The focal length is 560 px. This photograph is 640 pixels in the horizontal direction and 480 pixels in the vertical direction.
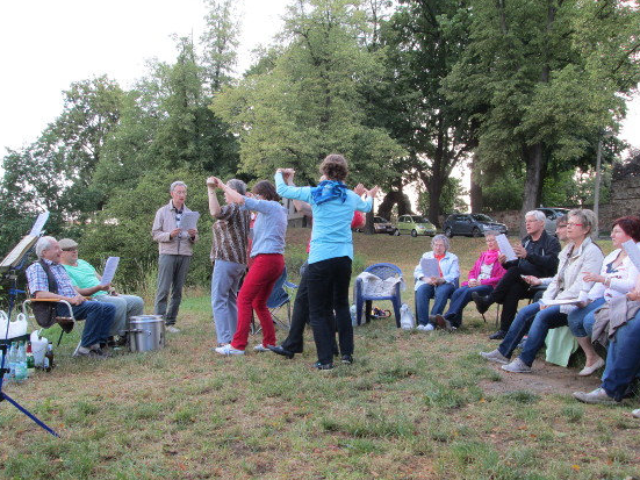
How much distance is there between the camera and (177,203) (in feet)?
23.1

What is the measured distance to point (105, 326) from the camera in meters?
5.64

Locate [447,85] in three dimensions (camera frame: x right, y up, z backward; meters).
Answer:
(5.92, 7.16, -26.11)

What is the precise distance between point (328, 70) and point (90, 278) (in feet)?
67.1

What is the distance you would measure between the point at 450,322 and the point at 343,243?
101 inches

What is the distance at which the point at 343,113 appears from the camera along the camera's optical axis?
971 inches

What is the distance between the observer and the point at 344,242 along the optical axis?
16.2ft

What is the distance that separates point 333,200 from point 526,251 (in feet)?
8.49

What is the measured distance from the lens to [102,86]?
40384 mm

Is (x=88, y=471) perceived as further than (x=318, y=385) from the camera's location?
No

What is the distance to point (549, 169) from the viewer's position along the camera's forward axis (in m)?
29.6

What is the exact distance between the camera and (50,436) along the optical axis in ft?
11.1

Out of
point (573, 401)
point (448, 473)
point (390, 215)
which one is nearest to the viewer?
point (448, 473)

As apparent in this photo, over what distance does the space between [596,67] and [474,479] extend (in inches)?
533

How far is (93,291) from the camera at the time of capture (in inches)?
233

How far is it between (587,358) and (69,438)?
403 cm

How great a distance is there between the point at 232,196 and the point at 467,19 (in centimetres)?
2559

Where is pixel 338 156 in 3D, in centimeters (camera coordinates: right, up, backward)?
(17, 75, -505)

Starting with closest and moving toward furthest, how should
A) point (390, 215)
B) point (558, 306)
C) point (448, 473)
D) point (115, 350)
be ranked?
point (448, 473), point (558, 306), point (115, 350), point (390, 215)

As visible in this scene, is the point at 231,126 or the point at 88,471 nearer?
the point at 88,471

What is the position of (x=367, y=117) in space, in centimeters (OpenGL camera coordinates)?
(227, 582, -2684)

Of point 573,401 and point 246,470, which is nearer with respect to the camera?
point 246,470

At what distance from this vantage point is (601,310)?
4299 mm
